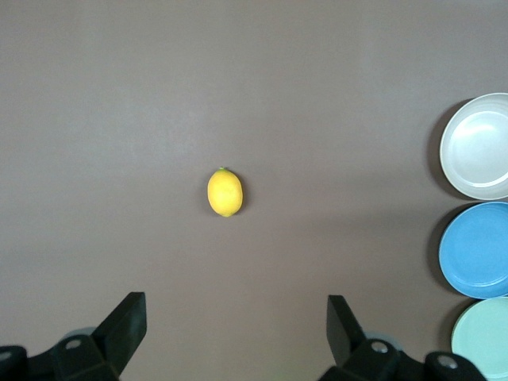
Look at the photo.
Across and up/down, how far is the whole lemon from where the TCP is pointing? Use inches. Round it. Reply in plain English.
Translate 2 in left and 2 in up.

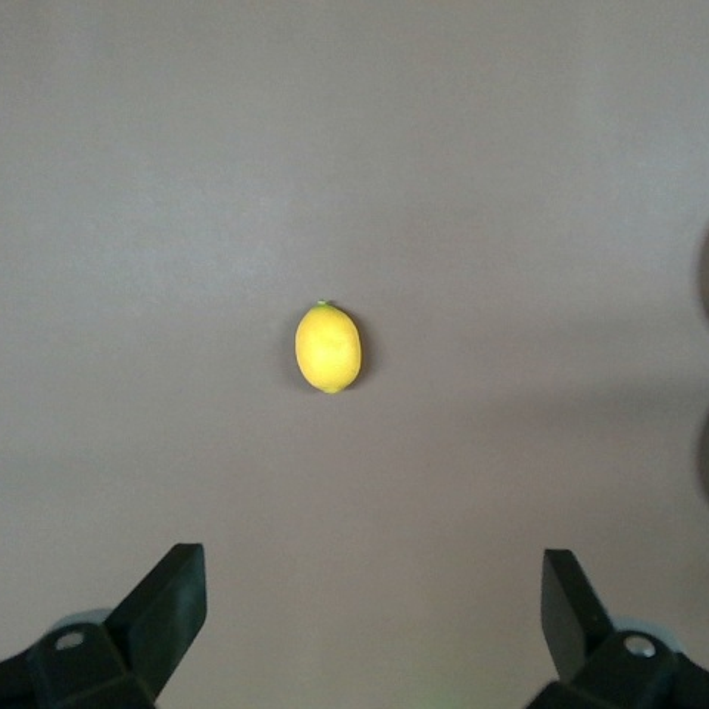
Across and up/down, how far is the whole lemon from where the TCP is pointing? Use inches. Round it. Reply in plain English.
Translate 3 in left and 2 in up.

